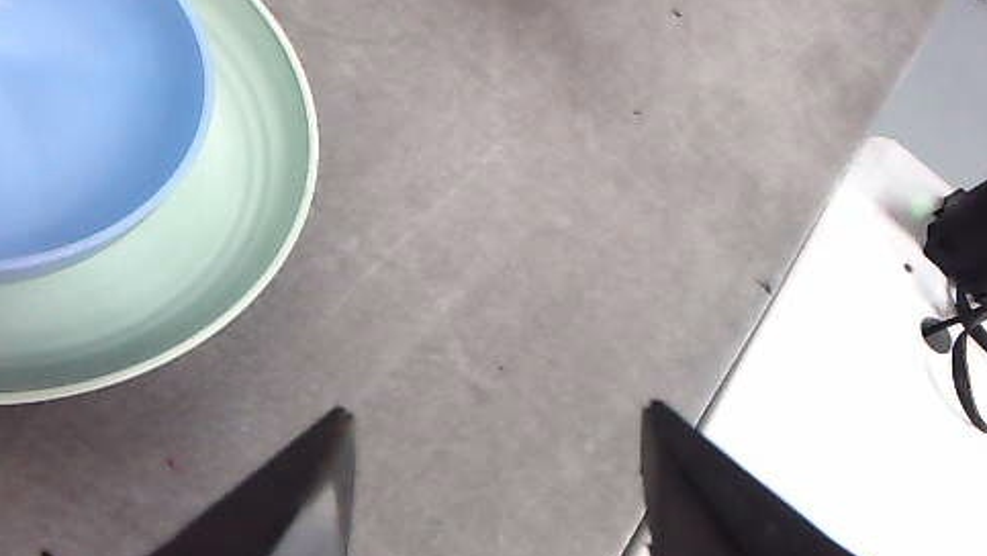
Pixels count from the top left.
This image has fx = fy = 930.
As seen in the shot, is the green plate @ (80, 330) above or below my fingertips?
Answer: above
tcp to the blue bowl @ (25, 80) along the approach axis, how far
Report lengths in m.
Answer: 0.212
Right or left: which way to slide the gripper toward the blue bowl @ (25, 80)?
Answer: left
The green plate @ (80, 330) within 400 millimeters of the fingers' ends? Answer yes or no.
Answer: yes
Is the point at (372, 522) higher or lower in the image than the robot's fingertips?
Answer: lower
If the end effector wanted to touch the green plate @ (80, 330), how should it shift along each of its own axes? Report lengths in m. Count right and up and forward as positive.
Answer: (-0.135, -0.068, 0.159)
